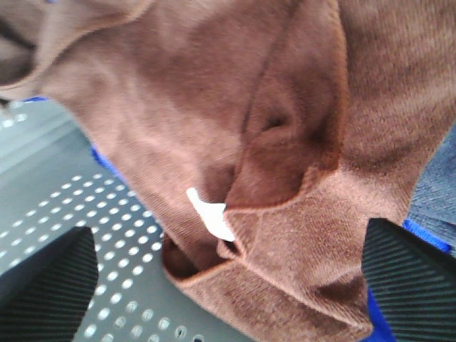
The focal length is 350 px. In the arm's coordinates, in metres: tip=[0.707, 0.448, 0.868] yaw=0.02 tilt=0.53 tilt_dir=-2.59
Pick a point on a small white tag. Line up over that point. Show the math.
Small white tag: at (210, 214)
Spot straight below the gripper: (253, 204)
Offset right in the picture ≈ -0.023 m
Offset up in the picture ≈ -0.024 m
Picture right, in the arm's axes = (cos(yaw), sin(yaw)) = (cos(0.02), sin(0.02)) = (1.000, 0.020)
Picture up, in the arm's axes = (-sin(yaw), cos(yaw)) = (-0.020, 1.000)
Move = offset right × picture right + offset up × picture up = -0.023 × (1.000, 0.020) + (-0.024) × (-0.020, 1.000) = (-0.023, -0.024) m
Goal = tip + move = (0.707, 0.448) + (-0.023, -0.024) = (0.684, 0.424) m
Length of the move = √((-0.023)² + (-0.024)²) = 0.033 m
Lined up to begin with (within 0.02 m)? 0.033 ≥ 0.02, so no
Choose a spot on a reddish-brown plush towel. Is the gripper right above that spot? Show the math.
Reddish-brown plush towel: at (235, 128)
Spot straight below the gripper: (253, 204)
Offset right in the picture ≈ -0.024 m
Offset up in the picture ≈ 0.010 m
Picture right, in the arm's axes = (cos(yaw), sin(yaw)) = (cos(0.02), sin(0.02)) = (1.000, 0.020)
Picture up, in the arm's axes = (-sin(yaw), cos(yaw)) = (-0.020, 1.000)
Move = offset right × picture right + offset up × picture up = -0.024 × (1.000, 0.020) + 0.010 × (-0.020, 1.000) = (-0.024, 0.010) m
Goal = tip + move = (0.707, 0.448) + (-0.024, 0.010) = (0.683, 0.458) m
Length of the move = √((-0.024)² + 0.010²) = 0.026 m
Lined up (within 0.02 m)? 0.026 ≥ 0.02, so no
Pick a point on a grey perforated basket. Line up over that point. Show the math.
Grey perforated basket: at (126, 244)
Spot straight below the gripper: (253, 204)
Offset right in the picture ≈ -0.088 m
Offset up in the picture ≈ -0.084 m
Picture right, in the arm's axes = (cos(yaw), sin(yaw)) = (cos(0.02), sin(0.02)) = (1.000, 0.020)
Picture up, in the arm's axes = (-sin(yaw), cos(yaw)) = (-0.020, 1.000)
Move = offset right × picture right + offset up × picture up = -0.088 × (1.000, 0.020) + (-0.084) × (-0.020, 1.000) = (-0.086, -0.086) m
Goal = tip + move = (0.707, 0.448) + (-0.086, -0.086) = (0.621, 0.362) m
Length of the move = √((-0.086)² + (-0.086)²) = 0.122 m
Lined up to begin with (within 0.02 m)? 0.122 ≥ 0.02, so no
